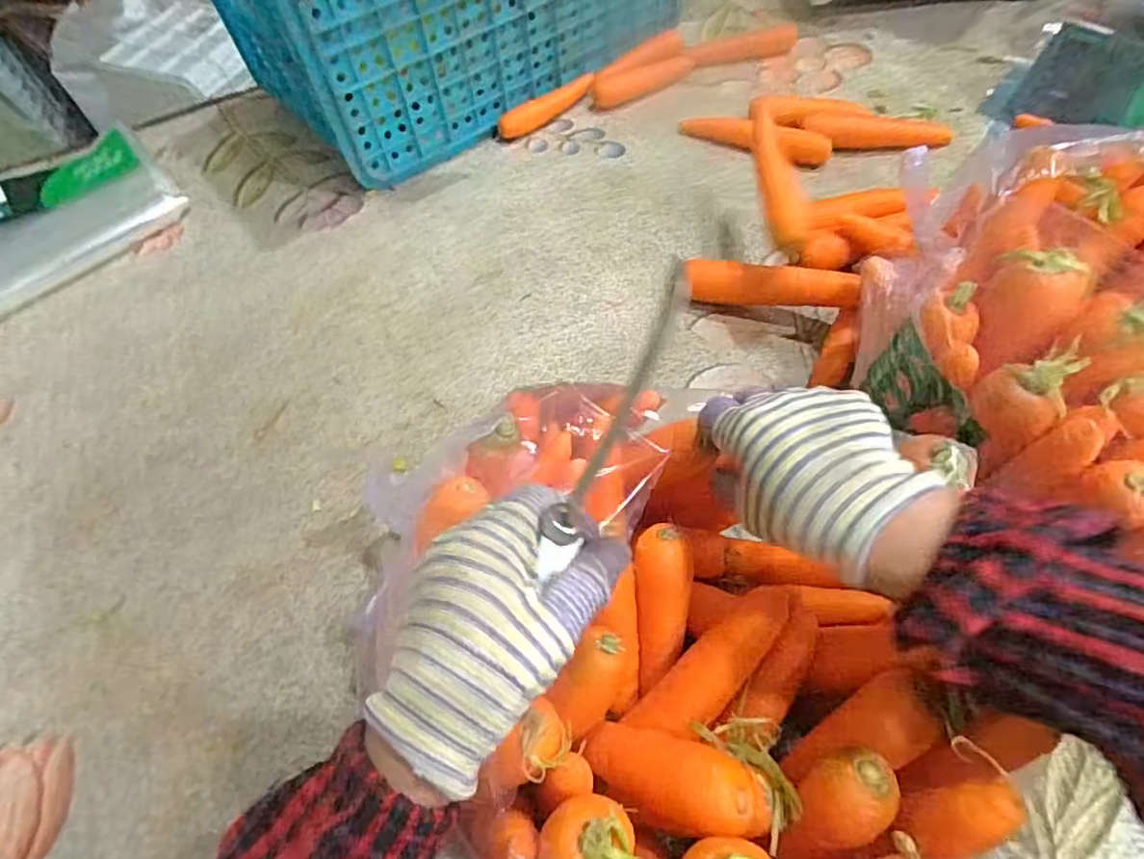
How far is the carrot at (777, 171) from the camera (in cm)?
57.5
